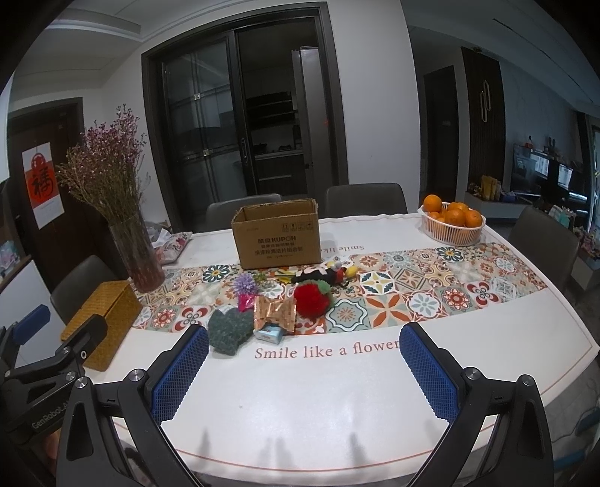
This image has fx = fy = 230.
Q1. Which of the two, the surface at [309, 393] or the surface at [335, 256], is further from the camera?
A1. surface at [335, 256]

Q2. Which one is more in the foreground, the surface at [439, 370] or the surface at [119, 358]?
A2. surface at [439, 370]

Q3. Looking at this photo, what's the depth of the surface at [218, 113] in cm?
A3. 146.6

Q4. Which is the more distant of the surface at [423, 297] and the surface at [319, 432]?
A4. surface at [423, 297]

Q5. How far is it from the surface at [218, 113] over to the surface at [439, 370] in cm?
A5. 195.9

